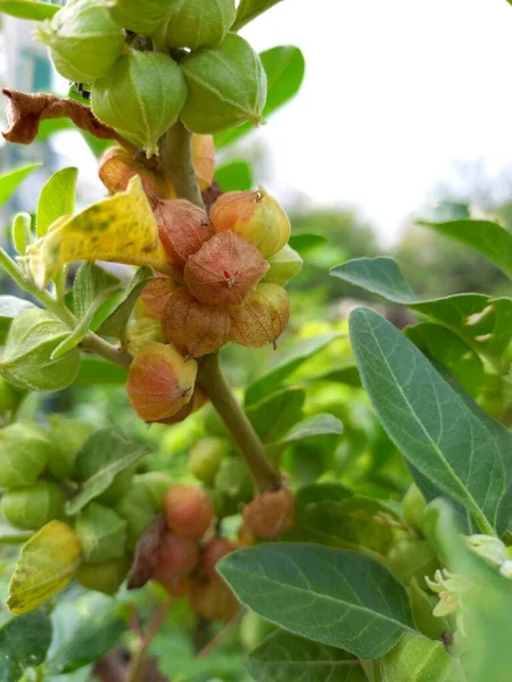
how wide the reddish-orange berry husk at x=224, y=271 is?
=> 0.014 meters.
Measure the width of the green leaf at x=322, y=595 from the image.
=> 0.017 meters.
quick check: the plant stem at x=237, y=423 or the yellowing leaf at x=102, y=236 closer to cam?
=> The yellowing leaf.
